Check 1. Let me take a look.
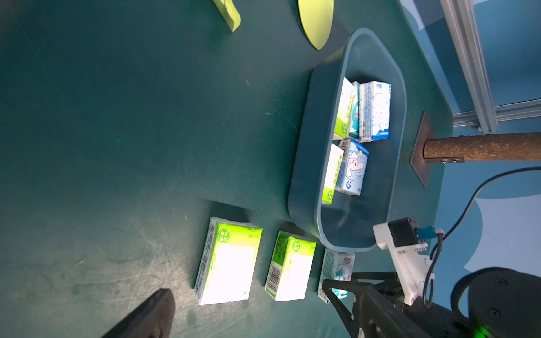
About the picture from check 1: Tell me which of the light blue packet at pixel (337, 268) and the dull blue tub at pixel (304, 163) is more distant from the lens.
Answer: The light blue packet
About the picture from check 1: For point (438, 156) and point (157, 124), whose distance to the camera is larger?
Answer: Point (438, 156)
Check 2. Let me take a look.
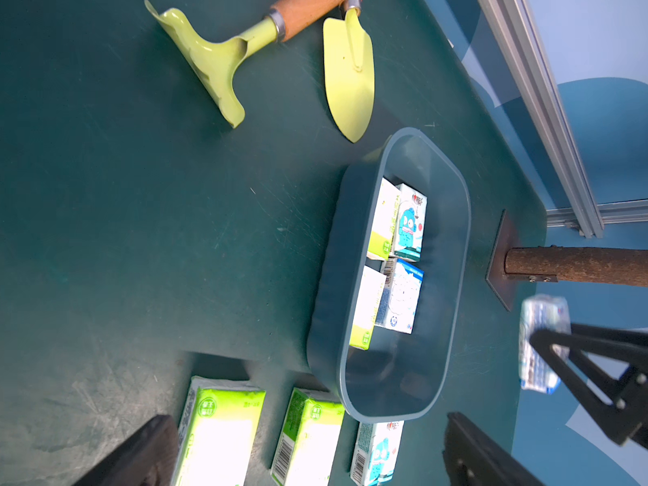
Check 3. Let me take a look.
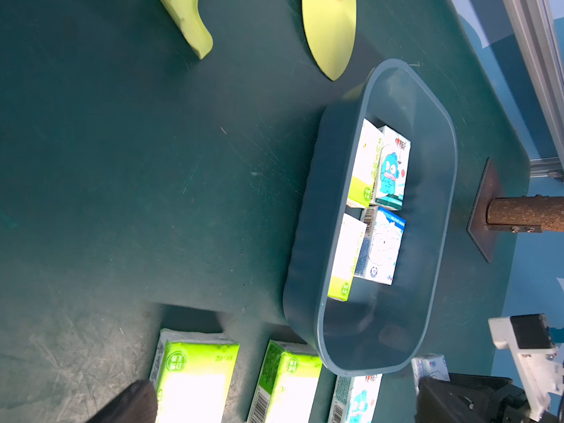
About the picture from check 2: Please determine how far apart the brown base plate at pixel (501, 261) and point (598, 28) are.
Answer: 331 mm
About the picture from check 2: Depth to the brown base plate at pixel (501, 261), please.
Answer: 533 mm
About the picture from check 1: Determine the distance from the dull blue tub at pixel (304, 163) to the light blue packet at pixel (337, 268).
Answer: 165 mm
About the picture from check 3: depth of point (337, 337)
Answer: 263 mm
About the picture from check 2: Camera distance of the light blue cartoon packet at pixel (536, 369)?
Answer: 229 mm
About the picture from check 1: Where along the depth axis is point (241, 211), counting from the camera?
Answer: 211 mm
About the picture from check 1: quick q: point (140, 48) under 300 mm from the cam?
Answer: Yes
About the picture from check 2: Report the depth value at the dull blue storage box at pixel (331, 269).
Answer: 238 mm
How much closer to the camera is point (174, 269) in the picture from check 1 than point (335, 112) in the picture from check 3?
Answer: 43 mm
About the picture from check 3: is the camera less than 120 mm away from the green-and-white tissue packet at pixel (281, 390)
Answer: No
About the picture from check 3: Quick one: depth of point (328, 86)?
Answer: 254 mm
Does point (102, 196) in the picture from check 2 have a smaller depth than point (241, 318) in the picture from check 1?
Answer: Yes
